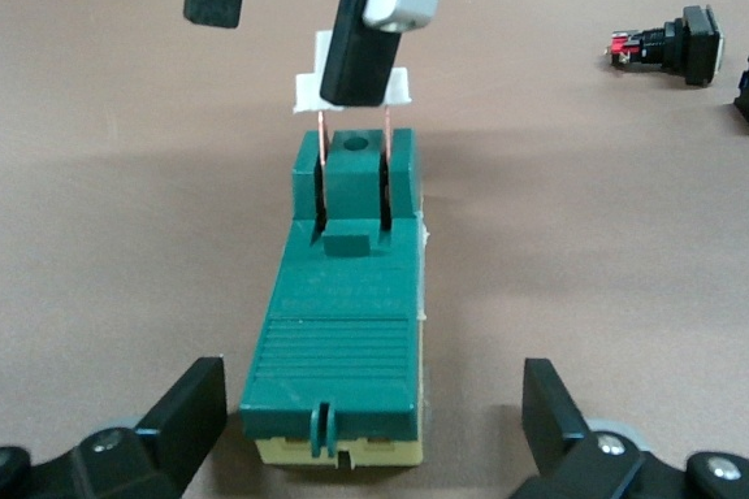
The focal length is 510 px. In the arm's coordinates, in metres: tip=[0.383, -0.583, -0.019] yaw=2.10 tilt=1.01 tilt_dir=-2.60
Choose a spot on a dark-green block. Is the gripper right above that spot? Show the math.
Dark-green block: at (342, 322)
Going straight down, the gripper lands at: (372, 388)
Error right in the image ≈ -0.004 m
Error up in the image ≈ -0.006 m (as if seen from straight overhead; perspective puts the point's pixel above the landing spot)
Image right, in the arm's axes = (cos(yaw), sin(yaw)) = (cos(2.10), sin(2.10)) = (-0.505, 0.863)
Image up, in the arm's axes = (-sin(yaw), cos(yaw)) = (-0.863, -0.505)
Move = error right × image right + error up × image up = -0.004 × (-0.505, 0.863) + (-0.006) × (-0.863, -0.505) = (0.007, 0.000) m
Goal = tip + move = (0.383, -0.583) + (0.007, 0.000) = (0.390, -0.583) m
Length of the move = √(0.007² + 0.000²) = 0.007 m
Lined up (within 0.02 m)? 0.007 < 0.02, so yes
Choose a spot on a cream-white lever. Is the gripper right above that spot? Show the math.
Cream-white lever: at (397, 89)
Going straight down, the gripper lands at: (372, 388)
Error right in the image ≈ 0.012 m
Error up in the image ≈ 0.070 m
Image right, in the arm's axes = (cos(yaw), sin(yaw)) = (cos(2.10), sin(2.10)) = (-0.505, 0.863)
Image up, in the arm's axes = (-sin(yaw), cos(yaw)) = (-0.863, -0.505)
Move = error right × image right + error up × image up = 0.012 × (-0.505, 0.863) + 0.070 × (-0.863, -0.505) = (-0.066, -0.025) m
Goal = tip + move = (0.383, -0.583) + (-0.066, -0.025) = (0.317, -0.608) m
Length of the move = √((-0.066)² + (-0.025)²) = 0.071 m
Lined up (within 0.02 m)? 0.071 ≥ 0.02, so no
